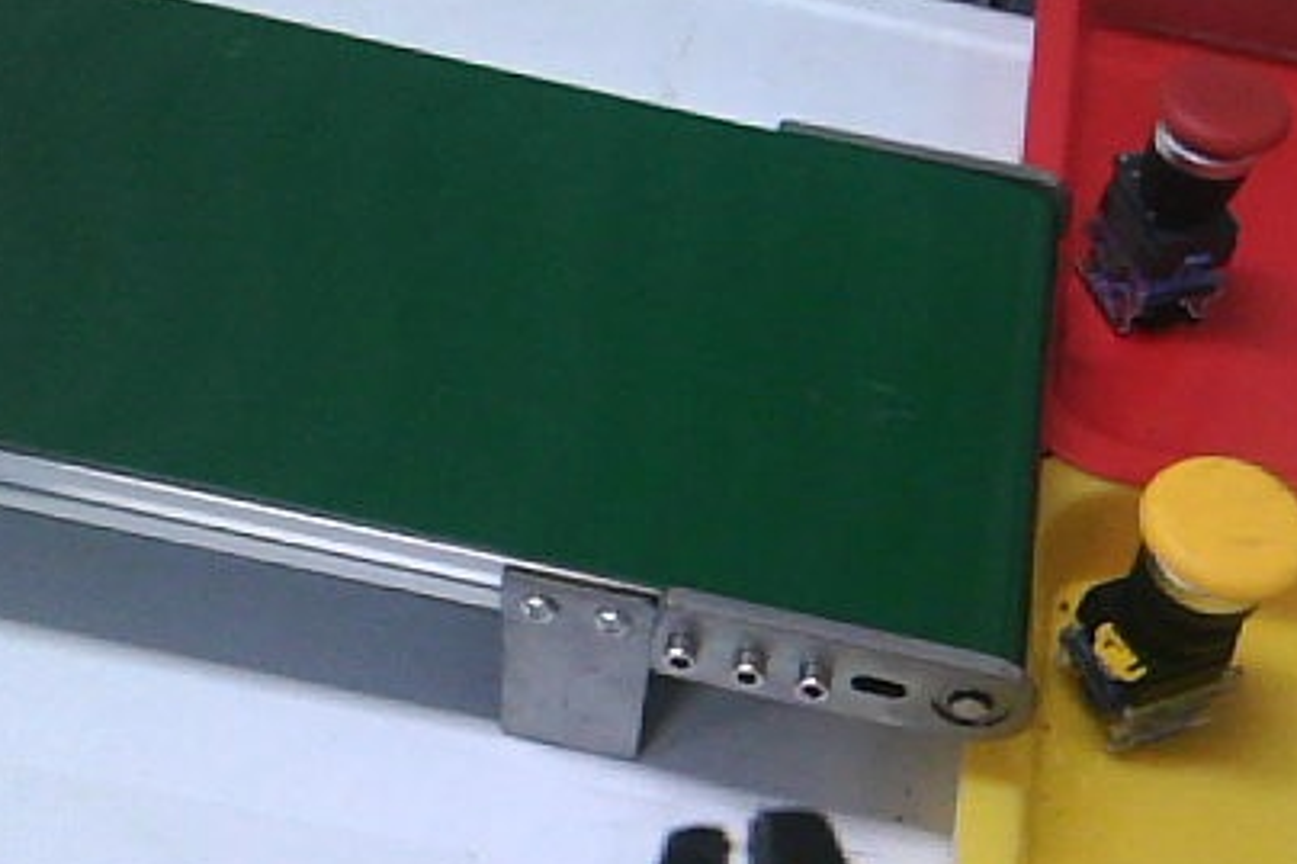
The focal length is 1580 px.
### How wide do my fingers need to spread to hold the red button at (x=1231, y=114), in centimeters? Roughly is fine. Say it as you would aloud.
three centimetres

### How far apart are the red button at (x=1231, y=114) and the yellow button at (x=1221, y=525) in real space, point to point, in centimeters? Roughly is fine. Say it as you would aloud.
fourteen centimetres

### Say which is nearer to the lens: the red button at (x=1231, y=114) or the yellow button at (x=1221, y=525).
the yellow button

